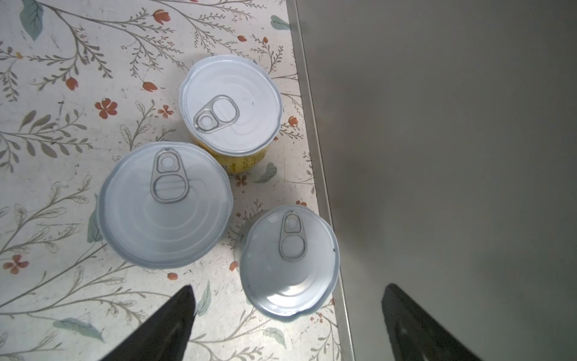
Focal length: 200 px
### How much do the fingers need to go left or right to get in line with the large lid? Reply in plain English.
It's 7.6 cm to the left.

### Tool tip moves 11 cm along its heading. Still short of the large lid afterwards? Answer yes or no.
No.

